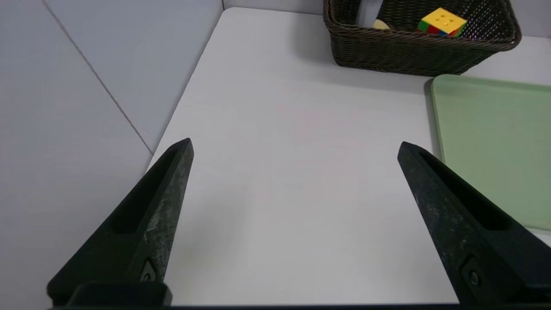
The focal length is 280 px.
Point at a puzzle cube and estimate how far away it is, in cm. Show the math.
Pixel: (441, 23)
Edges: (424, 16), (460, 34)
Size in the image = √((460 − 424)² + (34 − 16)²) = 40 px
Actual size ≈ 6.7 cm
Distance from the camera = focal length × actual size / size in the image = 280 × 6.7 / 40 = 46.9 cm
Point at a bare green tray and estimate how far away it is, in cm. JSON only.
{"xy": [492, 112], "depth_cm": 45.4}
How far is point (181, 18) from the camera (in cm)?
44.2
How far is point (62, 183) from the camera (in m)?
0.258
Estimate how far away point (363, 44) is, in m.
0.446
